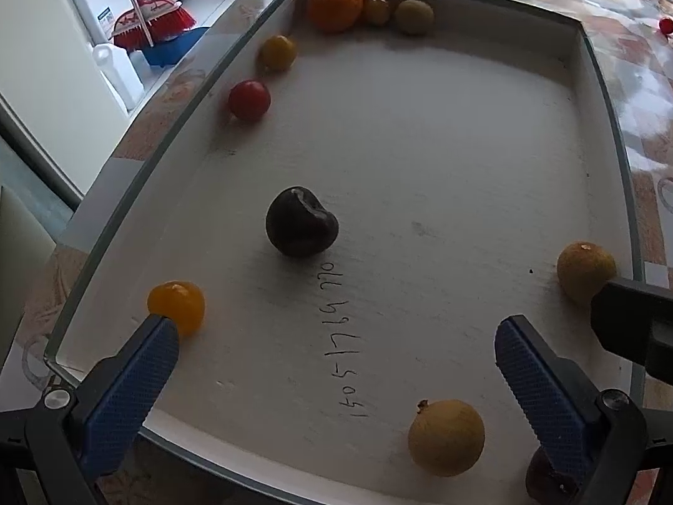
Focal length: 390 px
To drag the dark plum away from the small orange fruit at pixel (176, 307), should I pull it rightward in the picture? yes
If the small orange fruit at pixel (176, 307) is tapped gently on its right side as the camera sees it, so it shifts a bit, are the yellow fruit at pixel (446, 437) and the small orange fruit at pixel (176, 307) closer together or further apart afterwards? further apart
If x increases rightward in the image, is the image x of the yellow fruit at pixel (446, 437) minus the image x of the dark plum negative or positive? positive
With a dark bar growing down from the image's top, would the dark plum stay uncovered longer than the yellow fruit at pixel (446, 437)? no
